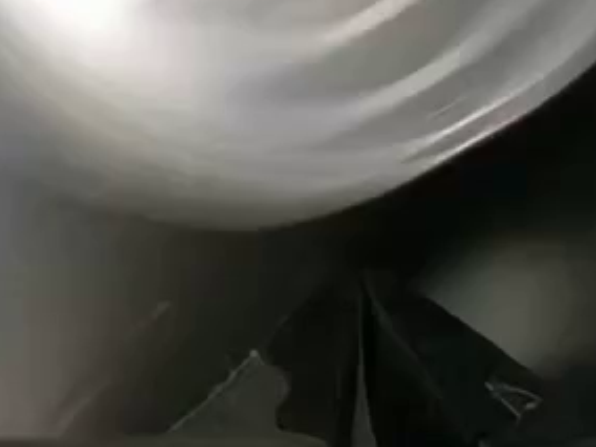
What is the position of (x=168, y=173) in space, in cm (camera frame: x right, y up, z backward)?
(-2.3, 0.9, -12.3)

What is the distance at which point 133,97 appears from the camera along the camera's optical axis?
0.388 ft

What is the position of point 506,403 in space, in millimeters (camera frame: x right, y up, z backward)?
(20, -17, -65)

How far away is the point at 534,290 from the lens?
4.55 inches

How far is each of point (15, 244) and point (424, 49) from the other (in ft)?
0.297

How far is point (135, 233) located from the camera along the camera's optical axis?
13.1 centimetres

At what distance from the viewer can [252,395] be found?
6.6 cm

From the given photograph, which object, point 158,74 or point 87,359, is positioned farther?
point 87,359

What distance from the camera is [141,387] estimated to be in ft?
0.482

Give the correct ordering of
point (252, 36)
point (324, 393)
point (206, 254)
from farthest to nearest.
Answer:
1. point (206, 254)
2. point (252, 36)
3. point (324, 393)

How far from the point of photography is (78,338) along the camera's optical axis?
145 mm

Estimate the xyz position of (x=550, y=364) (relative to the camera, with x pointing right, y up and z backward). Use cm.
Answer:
(4.4, -2.5, -12.1)

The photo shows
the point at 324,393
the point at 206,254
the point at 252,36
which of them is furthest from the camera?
the point at 206,254

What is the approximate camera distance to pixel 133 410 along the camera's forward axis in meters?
0.151

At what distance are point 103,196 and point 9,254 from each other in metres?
0.028

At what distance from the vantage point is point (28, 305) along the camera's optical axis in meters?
0.145

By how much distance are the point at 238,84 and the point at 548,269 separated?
60mm

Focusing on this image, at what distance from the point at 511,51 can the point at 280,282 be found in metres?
0.058

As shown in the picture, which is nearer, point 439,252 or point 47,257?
point 439,252

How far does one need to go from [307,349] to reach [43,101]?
0.249ft

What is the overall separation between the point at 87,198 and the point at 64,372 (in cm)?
4.4

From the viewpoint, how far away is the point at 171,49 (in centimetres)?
11.3

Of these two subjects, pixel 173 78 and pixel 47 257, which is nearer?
pixel 173 78
